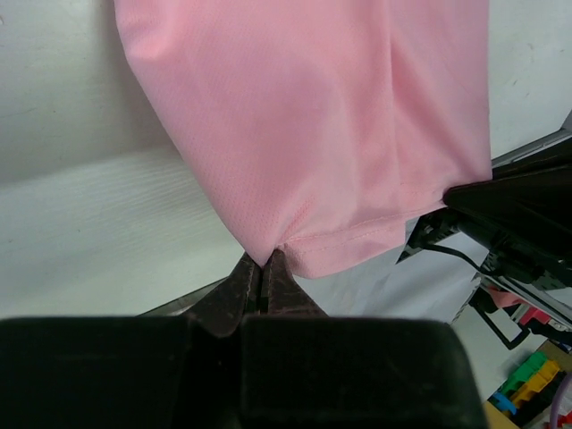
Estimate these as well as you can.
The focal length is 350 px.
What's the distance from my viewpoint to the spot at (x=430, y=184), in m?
About 0.218 m.
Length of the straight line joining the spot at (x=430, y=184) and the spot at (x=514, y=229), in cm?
About 6.6 cm.
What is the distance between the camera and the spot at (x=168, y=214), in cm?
About 21.6 cm.
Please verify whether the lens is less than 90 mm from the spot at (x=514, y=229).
No.
